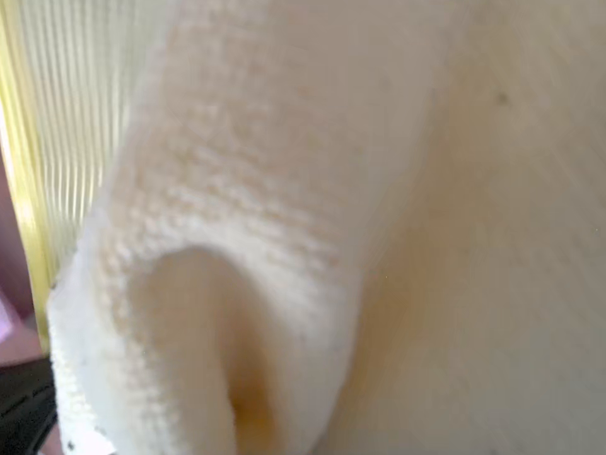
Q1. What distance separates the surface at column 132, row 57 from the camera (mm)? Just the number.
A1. 100

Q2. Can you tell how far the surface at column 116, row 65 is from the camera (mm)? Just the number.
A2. 104

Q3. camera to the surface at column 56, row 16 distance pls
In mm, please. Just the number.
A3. 101

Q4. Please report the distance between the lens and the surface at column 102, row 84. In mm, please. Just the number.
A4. 109

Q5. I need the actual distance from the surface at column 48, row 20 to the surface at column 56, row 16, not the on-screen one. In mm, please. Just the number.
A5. 4

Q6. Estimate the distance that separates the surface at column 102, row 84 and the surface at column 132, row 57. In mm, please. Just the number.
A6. 16

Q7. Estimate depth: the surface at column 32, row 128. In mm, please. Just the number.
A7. 130

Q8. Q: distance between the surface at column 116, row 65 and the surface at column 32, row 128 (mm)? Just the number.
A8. 51

